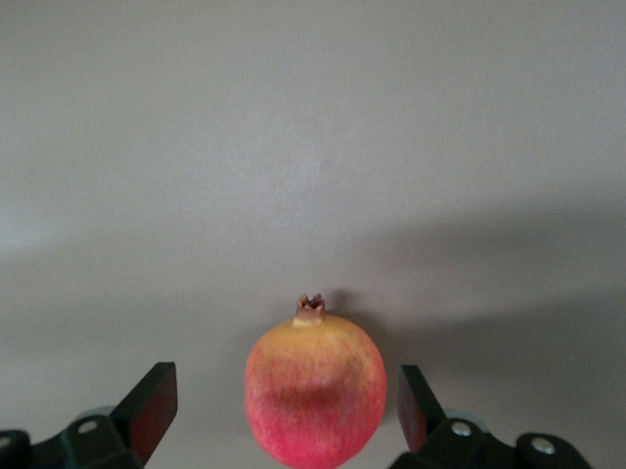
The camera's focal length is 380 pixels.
Which is closer: the spot at pixel (19, 124), the spot at pixel (342, 222)?
Options: the spot at pixel (19, 124) | the spot at pixel (342, 222)
the spot at pixel (342, 222)
How much farther from the camera is the spot at pixel (555, 337) than the red fruit at (315, 404)?
Options: 2.5 cm | 3.6 cm | 5.2 cm | 1.7 cm
3.6 cm
Guess how far the spot at pixel (443, 116) is from the lens.
Options: 42.0 cm | 21.1 cm
21.1 cm
